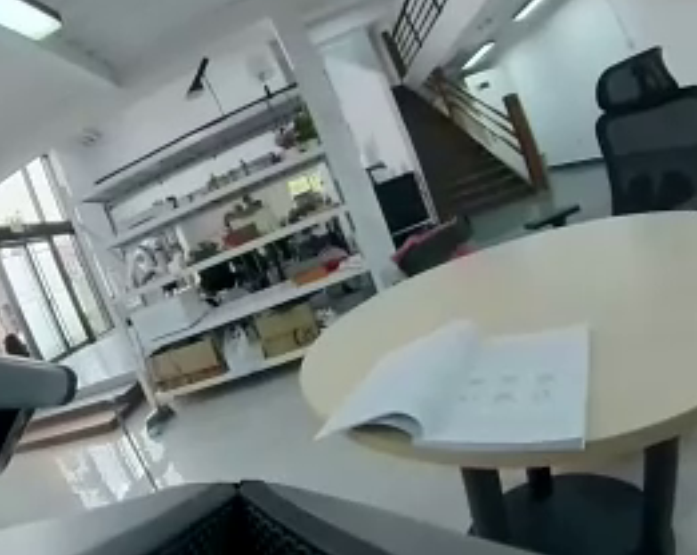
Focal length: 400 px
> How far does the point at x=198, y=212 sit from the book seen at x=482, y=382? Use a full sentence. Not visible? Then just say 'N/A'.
distance from the book seen at x=482, y=382 to the point at x=198, y=212 is roughly 8.8 feet
